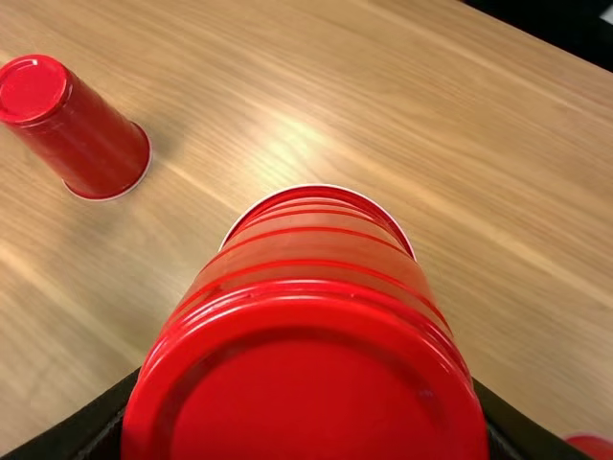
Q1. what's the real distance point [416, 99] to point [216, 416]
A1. 40 centimetres

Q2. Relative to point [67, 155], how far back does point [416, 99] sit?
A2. 8 centimetres

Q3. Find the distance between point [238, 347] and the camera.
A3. 6 centimetres

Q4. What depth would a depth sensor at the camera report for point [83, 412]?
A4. 6 centimetres

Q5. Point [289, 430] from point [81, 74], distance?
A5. 48 centimetres

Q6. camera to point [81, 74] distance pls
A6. 42 centimetres

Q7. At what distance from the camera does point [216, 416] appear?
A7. 7 centimetres

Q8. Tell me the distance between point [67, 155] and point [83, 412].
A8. 32 centimetres

